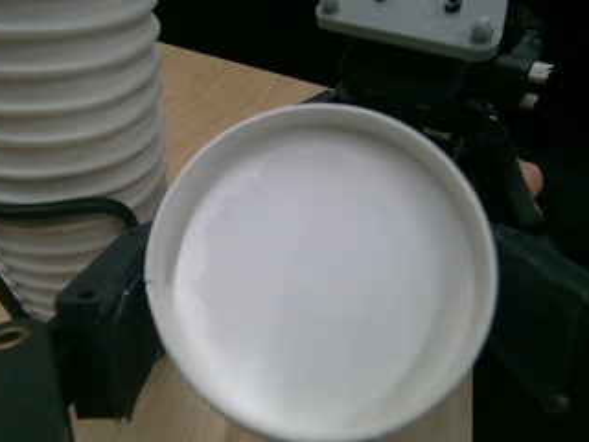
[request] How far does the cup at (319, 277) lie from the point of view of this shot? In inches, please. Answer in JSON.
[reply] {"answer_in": 2.9}
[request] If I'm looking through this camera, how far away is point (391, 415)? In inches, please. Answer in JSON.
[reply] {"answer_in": 2.6}
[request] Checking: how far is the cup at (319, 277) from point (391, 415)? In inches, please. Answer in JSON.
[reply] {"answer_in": 1.0}
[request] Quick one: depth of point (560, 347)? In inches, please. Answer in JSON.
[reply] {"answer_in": 2.8}
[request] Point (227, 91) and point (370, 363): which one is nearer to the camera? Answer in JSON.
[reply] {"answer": "point (370, 363)"}
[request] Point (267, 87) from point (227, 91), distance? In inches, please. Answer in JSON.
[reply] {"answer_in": 2.1}
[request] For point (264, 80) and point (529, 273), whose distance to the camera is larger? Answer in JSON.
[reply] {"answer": "point (264, 80)"}
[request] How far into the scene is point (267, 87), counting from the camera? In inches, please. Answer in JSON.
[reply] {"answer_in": 20.3}
